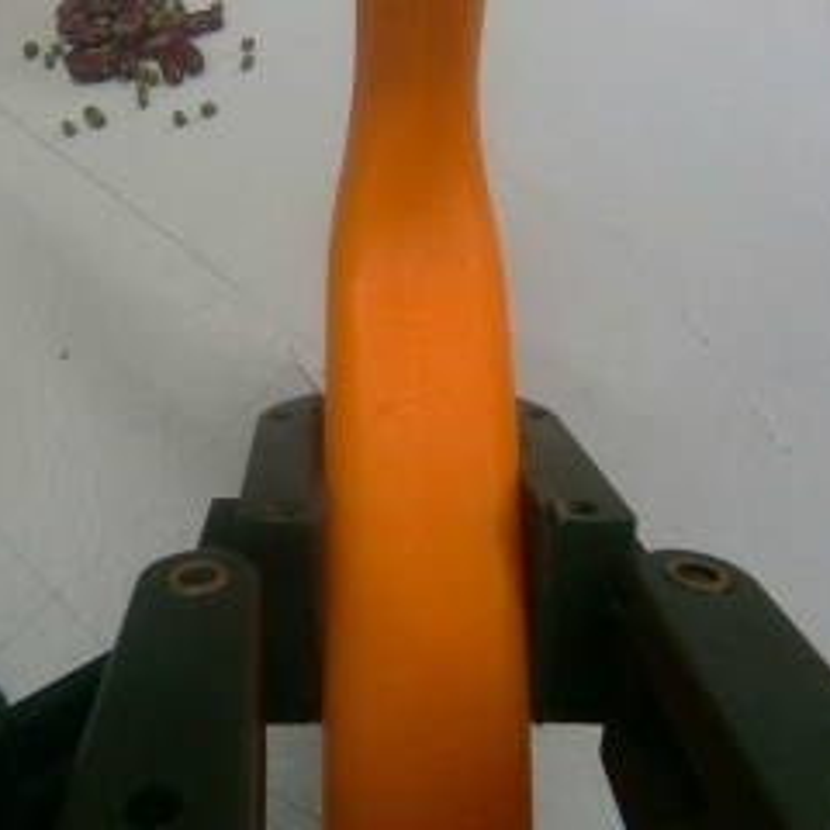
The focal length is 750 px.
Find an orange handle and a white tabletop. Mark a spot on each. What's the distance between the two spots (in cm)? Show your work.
Orange handle: pixel (420, 430), depth ≈ 8.6 cm
White tabletop: pixel (810, 261), depth ≈ 21.5 cm
Difference across the image ≈ 13.6 cm
Depth difference = 21.5 - 8.6 = 12.9 cm
Total distance = sqrt(difference across the image^2 + depth difference^2) = sqrt(13.6^2 + 12.9^2) = 18.7 cm
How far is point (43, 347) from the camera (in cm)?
21.1
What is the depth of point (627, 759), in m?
0.07
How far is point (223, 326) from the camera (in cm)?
21.2
